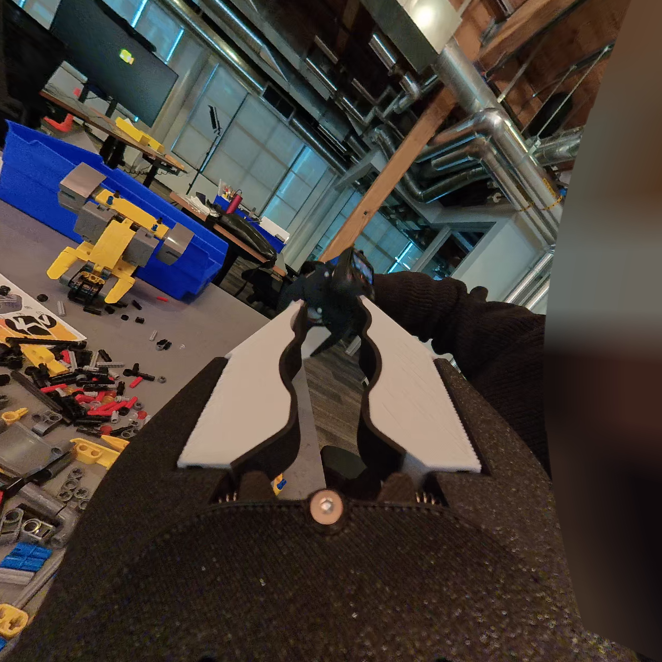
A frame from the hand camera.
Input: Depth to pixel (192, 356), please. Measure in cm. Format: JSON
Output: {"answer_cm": 37.4}
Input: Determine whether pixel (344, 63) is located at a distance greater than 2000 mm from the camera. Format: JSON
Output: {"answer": true}
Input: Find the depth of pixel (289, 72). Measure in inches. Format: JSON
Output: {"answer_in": 167.2}
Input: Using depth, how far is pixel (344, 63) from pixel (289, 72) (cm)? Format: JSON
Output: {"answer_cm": 114.3}
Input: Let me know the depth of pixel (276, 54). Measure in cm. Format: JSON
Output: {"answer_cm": 411.5}
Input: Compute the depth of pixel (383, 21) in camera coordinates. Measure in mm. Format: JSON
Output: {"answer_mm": 2091}
